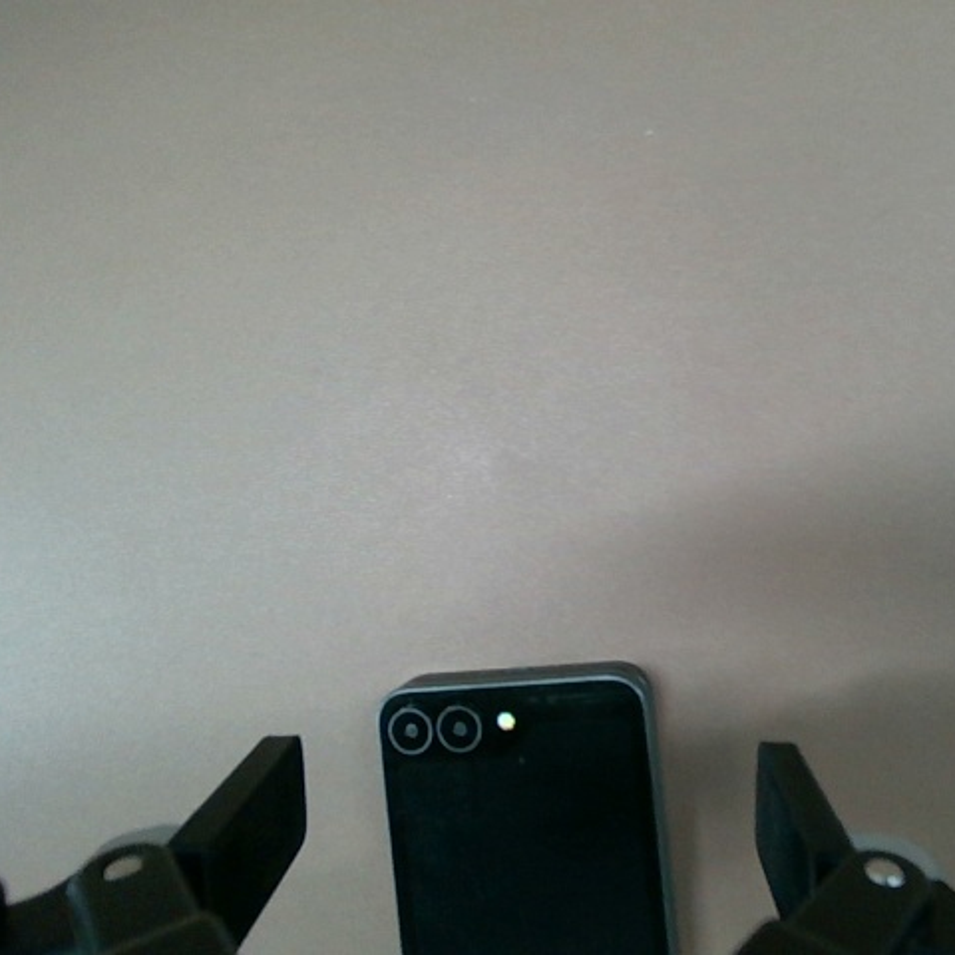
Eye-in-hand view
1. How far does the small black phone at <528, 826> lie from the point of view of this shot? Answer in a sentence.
The small black phone at <528, 826> lies at roughly 19.9 cm from the camera.
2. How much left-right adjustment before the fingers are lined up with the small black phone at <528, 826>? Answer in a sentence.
Compared with the fingertips, the small black phone at <528, 826> sits off to the side by 0.4 cm to the left.
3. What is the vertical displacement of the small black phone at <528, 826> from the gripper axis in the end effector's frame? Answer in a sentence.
In the tool frame, the up-or-down offset from the tool line to the small black phone at <528, 826> is 3.4 cm down.
